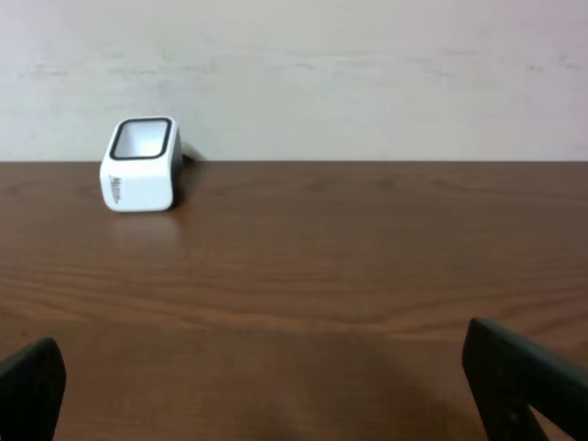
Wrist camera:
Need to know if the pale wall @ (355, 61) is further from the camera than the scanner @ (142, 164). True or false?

True

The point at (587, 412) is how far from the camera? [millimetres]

Approximately 66 millimeters.

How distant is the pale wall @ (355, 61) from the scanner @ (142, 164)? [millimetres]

My estimate is 313 millimeters.

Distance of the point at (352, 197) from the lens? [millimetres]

Close to 520 millimeters.

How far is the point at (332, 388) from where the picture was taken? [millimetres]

Depth: 281 millimeters.

